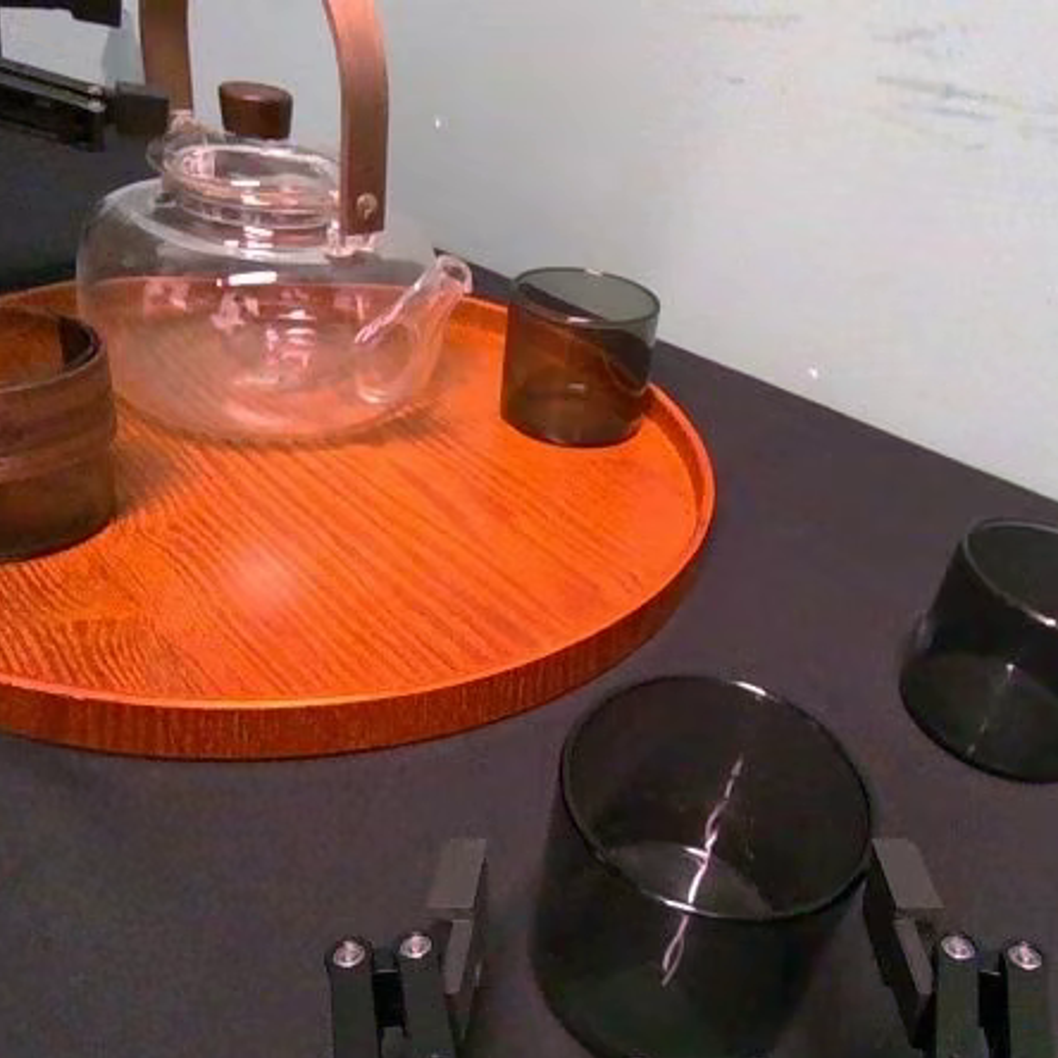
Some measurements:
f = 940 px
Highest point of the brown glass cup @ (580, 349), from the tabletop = 6 centimeters
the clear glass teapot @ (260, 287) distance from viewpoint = 34 centimeters
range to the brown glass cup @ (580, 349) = 39 centimeters
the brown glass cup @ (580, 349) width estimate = 6 centimeters
